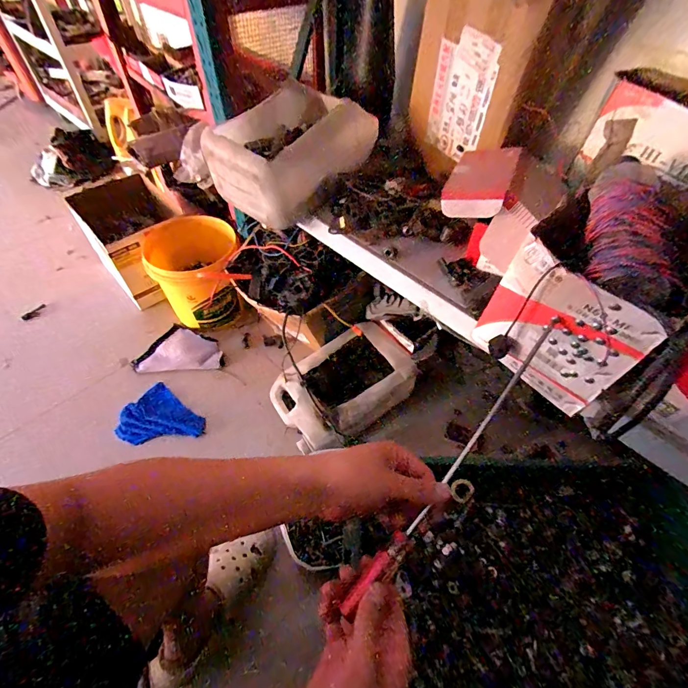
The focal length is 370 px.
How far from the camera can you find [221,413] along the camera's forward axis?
1045 mm

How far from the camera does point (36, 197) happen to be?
1.58 metres

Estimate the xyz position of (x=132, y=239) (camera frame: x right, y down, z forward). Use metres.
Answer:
(-0.586, -0.288, 1.014)

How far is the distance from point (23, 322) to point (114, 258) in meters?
0.39

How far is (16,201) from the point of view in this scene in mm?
1595

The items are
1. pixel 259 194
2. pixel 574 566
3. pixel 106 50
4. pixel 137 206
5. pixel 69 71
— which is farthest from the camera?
pixel 69 71

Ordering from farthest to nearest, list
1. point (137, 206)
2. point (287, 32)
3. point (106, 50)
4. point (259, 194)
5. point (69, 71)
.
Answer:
point (69, 71)
point (106, 50)
point (137, 206)
point (287, 32)
point (259, 194)

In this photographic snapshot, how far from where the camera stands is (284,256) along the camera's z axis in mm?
937

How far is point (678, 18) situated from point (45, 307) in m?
1.61

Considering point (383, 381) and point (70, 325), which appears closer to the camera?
point (383, 381)

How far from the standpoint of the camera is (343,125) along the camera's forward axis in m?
0.72

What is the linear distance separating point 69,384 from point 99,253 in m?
0.38

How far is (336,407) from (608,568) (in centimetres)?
58.4

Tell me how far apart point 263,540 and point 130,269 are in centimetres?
84.4

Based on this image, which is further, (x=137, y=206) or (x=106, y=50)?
(x=106, y=50)

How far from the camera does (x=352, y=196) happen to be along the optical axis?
0.74 metres

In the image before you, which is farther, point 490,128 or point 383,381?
point 383,381

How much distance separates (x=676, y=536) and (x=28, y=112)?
275.5 cm

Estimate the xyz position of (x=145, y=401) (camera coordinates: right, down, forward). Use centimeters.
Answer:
(-53.9, 15.5, 99.4)

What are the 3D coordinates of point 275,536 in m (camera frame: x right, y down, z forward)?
(-0.145, 0.409, 0.776)

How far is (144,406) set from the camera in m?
0.99

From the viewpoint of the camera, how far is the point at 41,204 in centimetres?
152.7

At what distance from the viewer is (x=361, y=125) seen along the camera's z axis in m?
0.74
